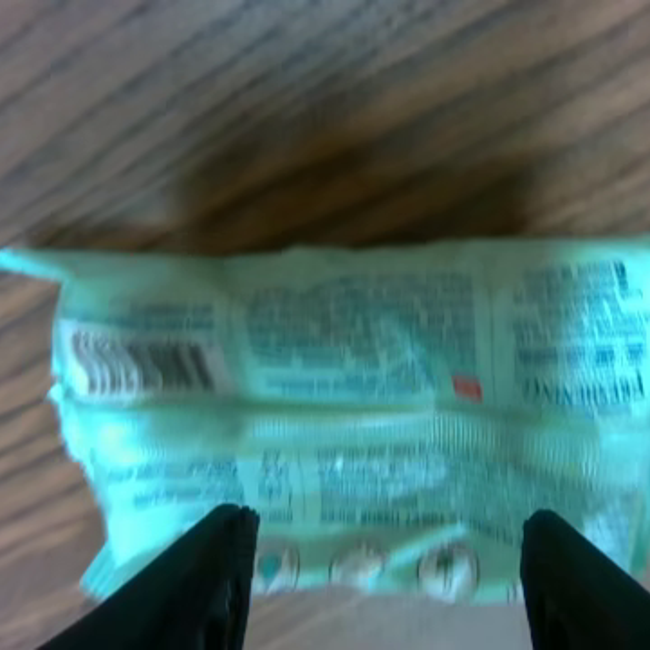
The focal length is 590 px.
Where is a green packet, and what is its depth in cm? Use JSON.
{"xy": [390, 394], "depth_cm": 11.3}
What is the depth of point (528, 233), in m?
0.120
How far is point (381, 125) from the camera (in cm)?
11.0
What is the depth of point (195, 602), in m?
0.070
